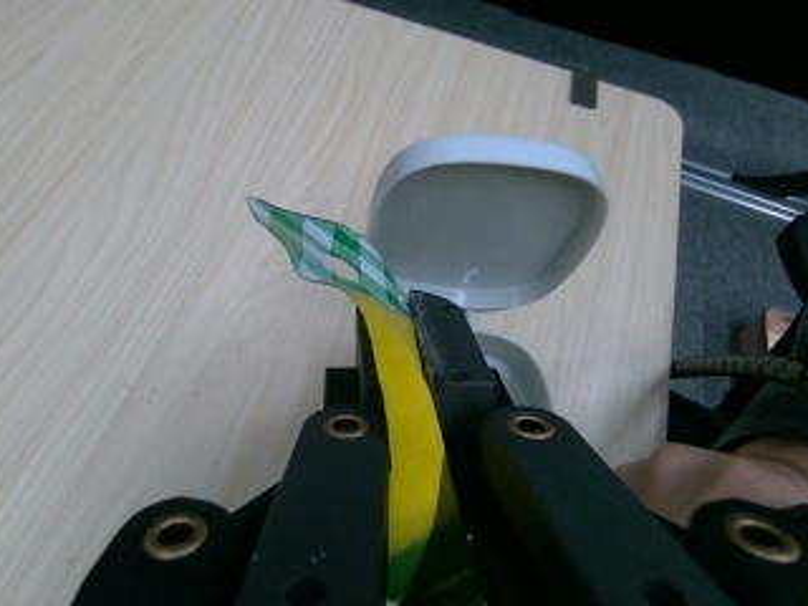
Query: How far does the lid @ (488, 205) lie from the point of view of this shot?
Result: 17.6 cm
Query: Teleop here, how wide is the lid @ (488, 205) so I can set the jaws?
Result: 7.4 cm
